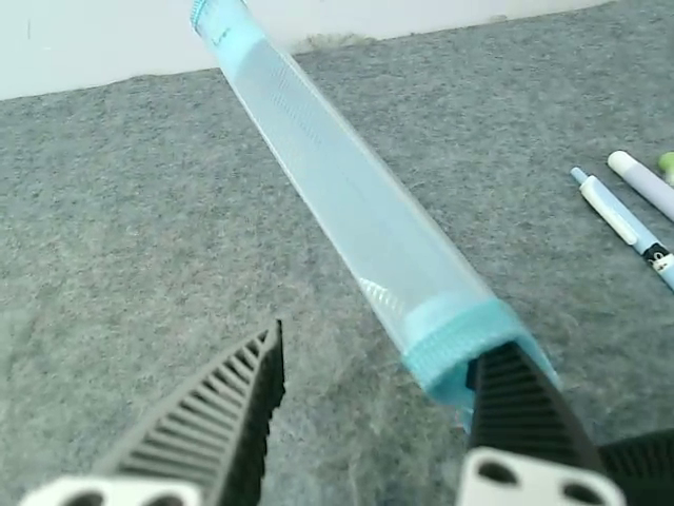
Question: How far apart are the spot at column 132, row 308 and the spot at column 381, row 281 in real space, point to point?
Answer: Roughly 16.8 centimeters.

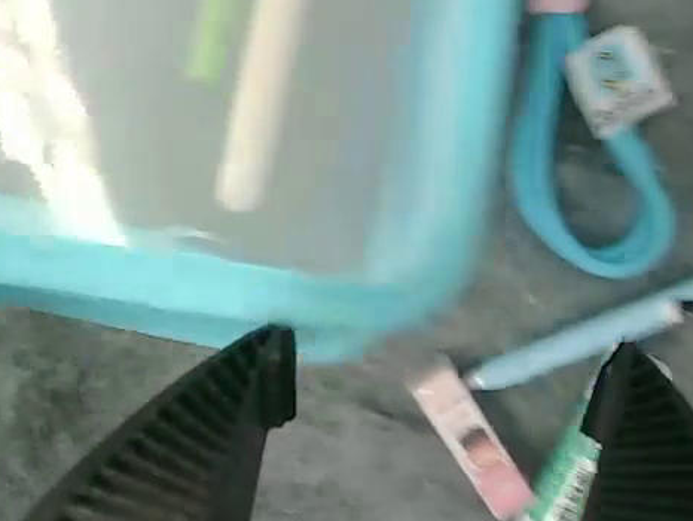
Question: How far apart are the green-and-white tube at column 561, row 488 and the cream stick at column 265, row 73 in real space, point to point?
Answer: Roughly 17.9 centimeters.

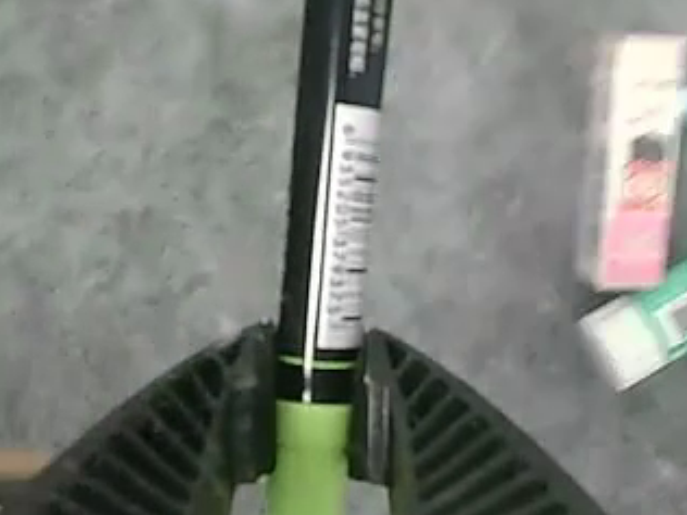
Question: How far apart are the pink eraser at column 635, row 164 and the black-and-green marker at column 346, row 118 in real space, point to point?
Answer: Roughly 12.0 centimeters.

